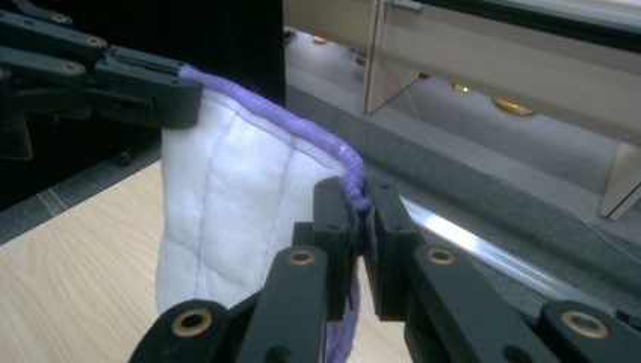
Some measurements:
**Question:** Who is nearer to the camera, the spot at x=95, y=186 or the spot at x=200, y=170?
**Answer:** The spot at x=200, y=170

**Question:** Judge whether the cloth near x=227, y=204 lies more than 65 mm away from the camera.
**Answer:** Yes

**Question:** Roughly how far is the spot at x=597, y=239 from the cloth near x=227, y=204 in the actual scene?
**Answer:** ~1553 mm

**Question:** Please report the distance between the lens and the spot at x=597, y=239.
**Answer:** ~1237 mm

